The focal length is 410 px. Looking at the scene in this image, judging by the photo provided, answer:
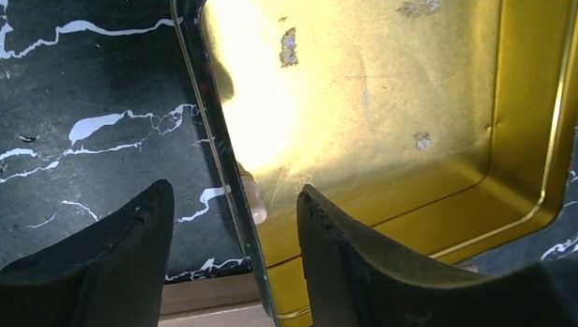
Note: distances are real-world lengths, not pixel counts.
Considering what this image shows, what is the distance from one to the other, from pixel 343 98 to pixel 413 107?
4.6 cm

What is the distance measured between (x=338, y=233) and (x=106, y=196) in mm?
140

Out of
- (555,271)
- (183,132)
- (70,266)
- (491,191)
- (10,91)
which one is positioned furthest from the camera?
(491,191)

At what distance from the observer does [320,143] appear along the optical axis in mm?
223

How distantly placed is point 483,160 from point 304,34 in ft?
0.494

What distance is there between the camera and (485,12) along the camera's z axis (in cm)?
22.5

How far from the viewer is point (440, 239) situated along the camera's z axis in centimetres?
24.0

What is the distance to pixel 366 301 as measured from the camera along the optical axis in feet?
0.231

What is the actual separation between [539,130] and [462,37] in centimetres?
6.5

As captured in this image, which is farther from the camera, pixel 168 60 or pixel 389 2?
pixel 389 2

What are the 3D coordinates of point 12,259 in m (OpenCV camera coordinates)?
(-0.138, 0.049, 0.189)

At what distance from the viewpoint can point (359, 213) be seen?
0.253 meters

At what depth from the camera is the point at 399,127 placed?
238 millimetres

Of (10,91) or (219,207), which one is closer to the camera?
(10,91)

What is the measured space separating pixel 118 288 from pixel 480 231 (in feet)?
0.701

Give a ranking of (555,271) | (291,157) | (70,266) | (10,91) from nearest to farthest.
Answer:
(555,271) < (70,266) < (10,91) < (291,157)

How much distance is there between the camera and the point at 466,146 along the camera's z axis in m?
0.263

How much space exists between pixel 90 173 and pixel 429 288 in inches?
6.93

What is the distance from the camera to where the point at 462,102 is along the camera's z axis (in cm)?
24.7

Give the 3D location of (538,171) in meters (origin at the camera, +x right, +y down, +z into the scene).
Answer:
(0.136, 0.004, 0.239)

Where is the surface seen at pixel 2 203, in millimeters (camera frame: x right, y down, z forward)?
(-134, 19, 175)

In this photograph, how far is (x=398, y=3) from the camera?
203mm

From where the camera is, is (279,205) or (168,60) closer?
(168,60)
